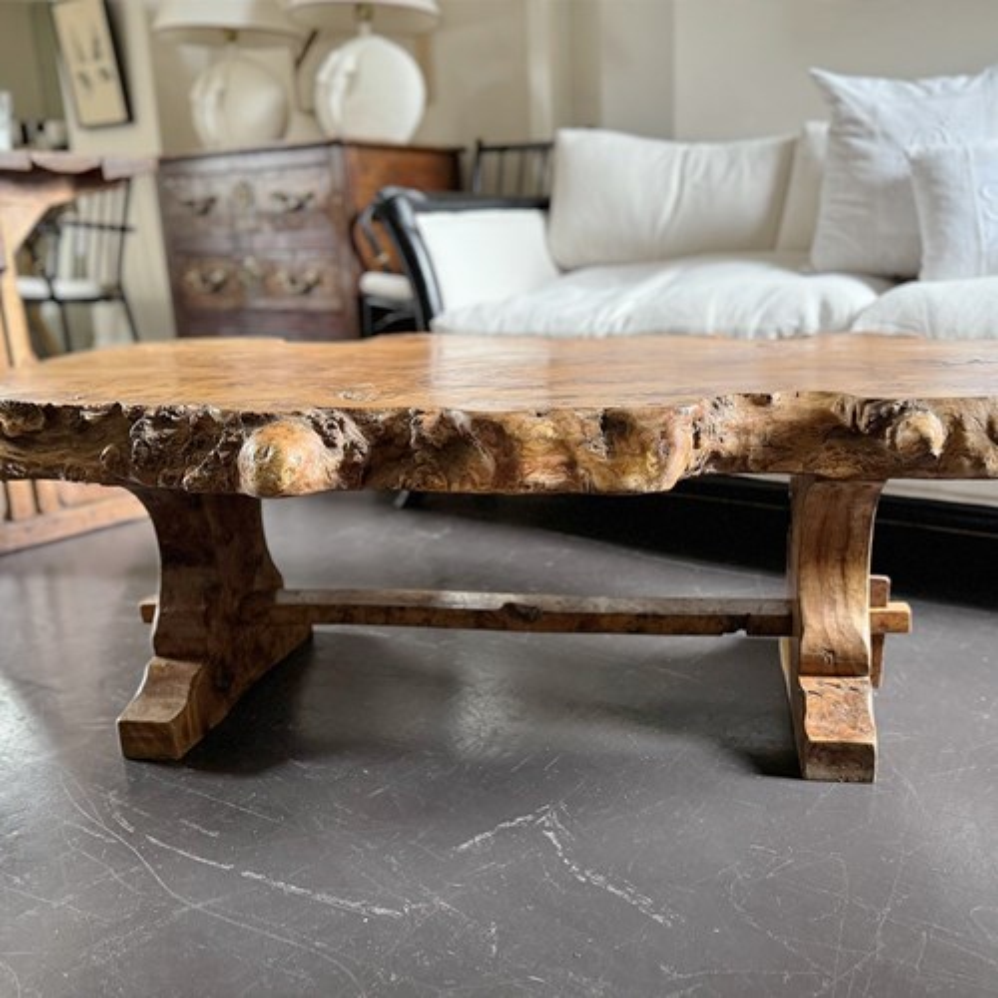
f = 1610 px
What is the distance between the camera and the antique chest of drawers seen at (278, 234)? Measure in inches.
Looks like 162.5in.
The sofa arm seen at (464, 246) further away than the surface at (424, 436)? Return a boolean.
True
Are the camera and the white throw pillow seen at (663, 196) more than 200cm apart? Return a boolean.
True
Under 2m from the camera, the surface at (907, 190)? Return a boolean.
False
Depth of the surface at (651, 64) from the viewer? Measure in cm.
420.3cm from the camera.
